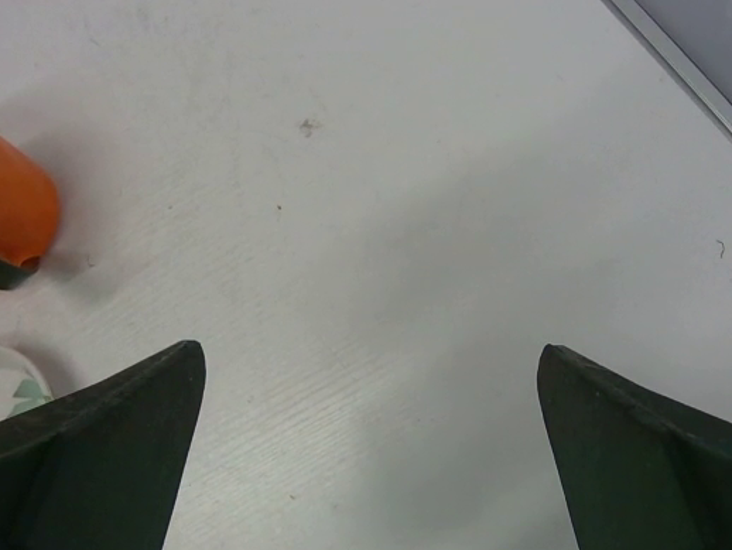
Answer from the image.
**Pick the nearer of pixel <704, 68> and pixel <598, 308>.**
pixel <598, 308>

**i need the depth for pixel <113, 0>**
36.2cm

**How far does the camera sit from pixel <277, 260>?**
29.4cm

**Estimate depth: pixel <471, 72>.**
31.2cm

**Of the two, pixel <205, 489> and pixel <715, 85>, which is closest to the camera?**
pixel <205, 489>

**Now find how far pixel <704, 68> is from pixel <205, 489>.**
36.1cm

